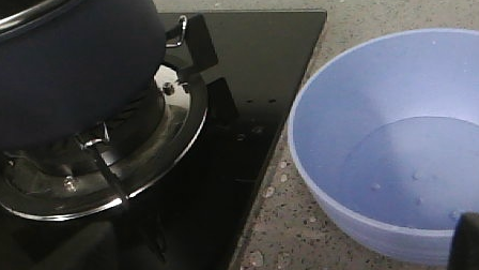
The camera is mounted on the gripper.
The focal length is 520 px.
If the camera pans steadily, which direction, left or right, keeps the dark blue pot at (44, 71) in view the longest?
left

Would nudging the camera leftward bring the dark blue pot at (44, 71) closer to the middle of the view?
yes

